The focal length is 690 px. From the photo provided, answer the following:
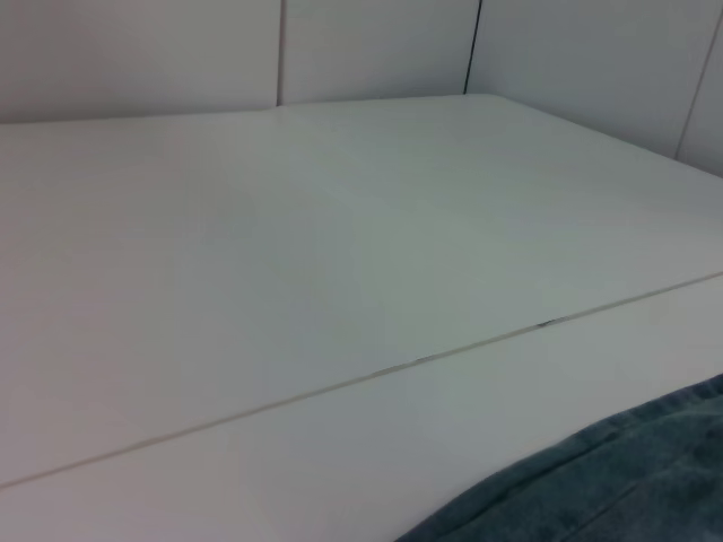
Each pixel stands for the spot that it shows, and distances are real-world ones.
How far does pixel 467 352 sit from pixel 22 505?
26.5 cm

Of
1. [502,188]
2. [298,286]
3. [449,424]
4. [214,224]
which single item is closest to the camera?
[449,424]

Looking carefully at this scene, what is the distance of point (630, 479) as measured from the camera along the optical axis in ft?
1.140

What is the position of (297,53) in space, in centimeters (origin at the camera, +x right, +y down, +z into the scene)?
(-7.7, -30.1, 93.8)

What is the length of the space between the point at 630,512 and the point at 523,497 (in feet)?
0.168

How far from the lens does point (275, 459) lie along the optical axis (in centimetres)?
34.1

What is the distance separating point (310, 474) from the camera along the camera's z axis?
33.4cm

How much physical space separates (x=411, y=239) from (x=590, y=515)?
31.2cm

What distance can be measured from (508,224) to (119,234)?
34.7 cm

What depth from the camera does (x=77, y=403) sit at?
14.31 inches

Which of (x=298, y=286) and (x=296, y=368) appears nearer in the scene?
(x=296, y=368)

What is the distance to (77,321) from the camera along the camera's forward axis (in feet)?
1.418

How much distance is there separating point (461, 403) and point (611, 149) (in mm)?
636

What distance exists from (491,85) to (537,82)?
9.2 centimetres

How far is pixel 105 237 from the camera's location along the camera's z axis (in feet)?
1.771

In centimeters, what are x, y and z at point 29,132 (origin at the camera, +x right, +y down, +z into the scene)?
(-34.8, -15.3, 74.5)

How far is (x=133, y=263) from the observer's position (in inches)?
19.93

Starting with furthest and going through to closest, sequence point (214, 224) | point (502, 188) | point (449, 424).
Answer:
point (502, 188), point (214, 224), point (449, 424)

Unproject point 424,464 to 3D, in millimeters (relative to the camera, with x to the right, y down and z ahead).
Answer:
(35, 96, 348)

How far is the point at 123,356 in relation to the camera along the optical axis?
1.326 feet

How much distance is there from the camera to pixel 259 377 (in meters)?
0.399

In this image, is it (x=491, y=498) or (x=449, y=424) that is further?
(x=449, y=424)

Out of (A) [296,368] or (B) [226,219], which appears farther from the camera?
(B) [226,219]
